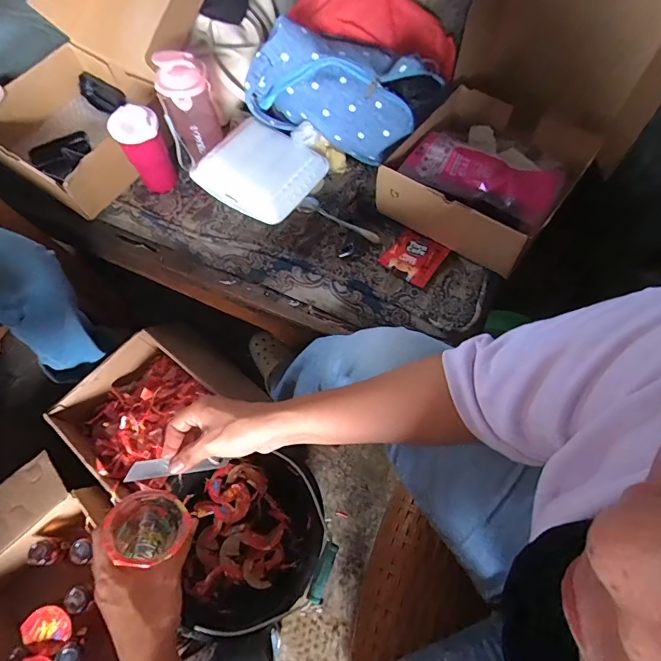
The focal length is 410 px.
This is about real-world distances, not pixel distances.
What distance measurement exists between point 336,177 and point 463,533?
611mm

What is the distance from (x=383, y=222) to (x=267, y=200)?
0.709 feet

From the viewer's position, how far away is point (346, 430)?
415 millimetres

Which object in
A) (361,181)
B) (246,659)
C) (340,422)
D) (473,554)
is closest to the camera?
(340,422)

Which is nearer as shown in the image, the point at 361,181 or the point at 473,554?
the point at 473,554

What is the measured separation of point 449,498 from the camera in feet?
1.533

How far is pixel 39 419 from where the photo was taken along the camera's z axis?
812 millimetres

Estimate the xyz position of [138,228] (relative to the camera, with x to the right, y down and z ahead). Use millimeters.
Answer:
(-355, -188, 764)

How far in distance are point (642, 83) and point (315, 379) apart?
776 millimetres

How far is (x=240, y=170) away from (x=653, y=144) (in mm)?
734

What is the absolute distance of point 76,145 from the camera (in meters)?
0.764

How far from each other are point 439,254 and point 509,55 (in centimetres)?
35.9

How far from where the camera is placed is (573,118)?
0.913 meters

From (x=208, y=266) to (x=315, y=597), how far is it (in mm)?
552

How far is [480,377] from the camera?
1.242 ft

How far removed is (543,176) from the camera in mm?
655

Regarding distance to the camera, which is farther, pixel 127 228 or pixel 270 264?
pixel 127 228

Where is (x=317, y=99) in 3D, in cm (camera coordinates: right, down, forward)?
(-2.1, -37.5, 67.0)

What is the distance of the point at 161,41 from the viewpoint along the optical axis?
27.14 inches

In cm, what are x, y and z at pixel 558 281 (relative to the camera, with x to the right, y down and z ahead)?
(56.5, -12.0, 102.4)

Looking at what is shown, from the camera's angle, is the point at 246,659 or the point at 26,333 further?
the point at 26,333

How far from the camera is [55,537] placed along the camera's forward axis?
30.40 inches

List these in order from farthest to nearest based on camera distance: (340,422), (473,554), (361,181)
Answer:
(361,181)
(473,554)
(340,422)
